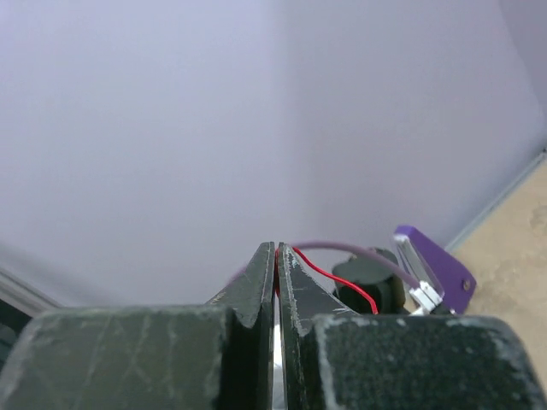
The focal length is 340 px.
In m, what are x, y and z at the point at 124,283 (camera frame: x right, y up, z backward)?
(-0.304, -0.142, -0.651)

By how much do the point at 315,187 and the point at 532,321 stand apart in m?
0.441

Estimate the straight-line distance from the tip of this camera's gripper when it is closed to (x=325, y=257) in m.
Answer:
0.618

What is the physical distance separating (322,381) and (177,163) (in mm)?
617

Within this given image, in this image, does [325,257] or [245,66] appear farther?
[325,257]

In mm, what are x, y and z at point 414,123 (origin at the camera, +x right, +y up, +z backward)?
(285, 185, -712)

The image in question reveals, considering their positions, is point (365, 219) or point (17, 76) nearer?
point (17, 76)

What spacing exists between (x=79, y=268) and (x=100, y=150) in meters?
0.227

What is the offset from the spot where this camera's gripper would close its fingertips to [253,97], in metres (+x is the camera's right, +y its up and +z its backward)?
(-0.047, 0.222, -0.461)

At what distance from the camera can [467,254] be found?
2.393 ft

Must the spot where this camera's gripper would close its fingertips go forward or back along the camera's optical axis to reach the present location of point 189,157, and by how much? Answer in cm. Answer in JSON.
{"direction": "forward", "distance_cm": 46.3}

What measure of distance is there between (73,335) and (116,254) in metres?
0.668

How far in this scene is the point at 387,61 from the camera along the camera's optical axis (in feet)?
2.156

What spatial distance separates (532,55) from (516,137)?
181 mm

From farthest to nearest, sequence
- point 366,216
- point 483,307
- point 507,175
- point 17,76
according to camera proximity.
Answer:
point 507,175, point 366,216, point 483,307, point 17,76

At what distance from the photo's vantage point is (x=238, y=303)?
8.0 centimetres

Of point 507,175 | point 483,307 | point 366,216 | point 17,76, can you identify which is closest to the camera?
point 17,76

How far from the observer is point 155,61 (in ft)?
1.814

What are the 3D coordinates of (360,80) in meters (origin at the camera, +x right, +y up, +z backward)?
(0.156, 0.253, -0.654)

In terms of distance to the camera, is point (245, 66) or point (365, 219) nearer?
point (245, 66)

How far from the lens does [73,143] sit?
55.7 cm

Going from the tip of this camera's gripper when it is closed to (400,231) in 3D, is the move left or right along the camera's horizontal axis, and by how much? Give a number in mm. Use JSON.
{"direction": "right", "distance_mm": 224}

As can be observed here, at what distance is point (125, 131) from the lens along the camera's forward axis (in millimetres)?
571

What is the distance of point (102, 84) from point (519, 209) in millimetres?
849

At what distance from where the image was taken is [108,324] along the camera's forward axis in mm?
33

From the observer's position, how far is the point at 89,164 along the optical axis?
0.572 m

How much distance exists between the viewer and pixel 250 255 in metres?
0.701
